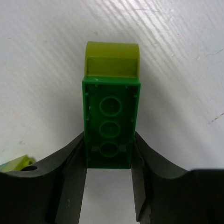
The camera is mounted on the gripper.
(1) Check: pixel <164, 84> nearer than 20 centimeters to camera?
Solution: Yes
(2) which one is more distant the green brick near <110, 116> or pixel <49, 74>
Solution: pixel <49, 74>
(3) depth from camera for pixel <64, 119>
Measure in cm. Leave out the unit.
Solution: 16.0
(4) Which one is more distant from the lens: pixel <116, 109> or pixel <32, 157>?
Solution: pixel <32, 157>
